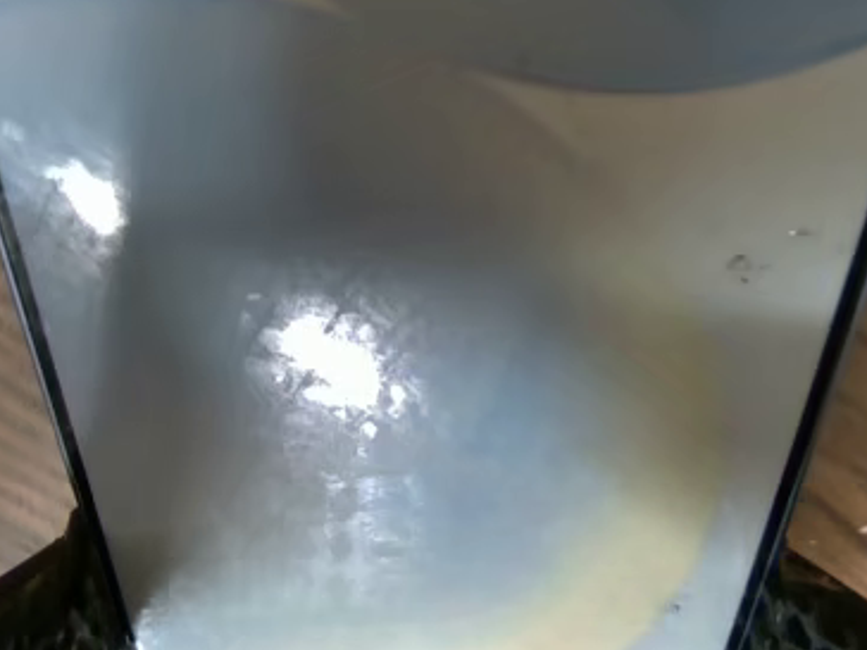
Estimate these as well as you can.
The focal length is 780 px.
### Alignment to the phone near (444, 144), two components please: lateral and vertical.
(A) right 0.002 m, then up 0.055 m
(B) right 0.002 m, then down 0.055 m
A

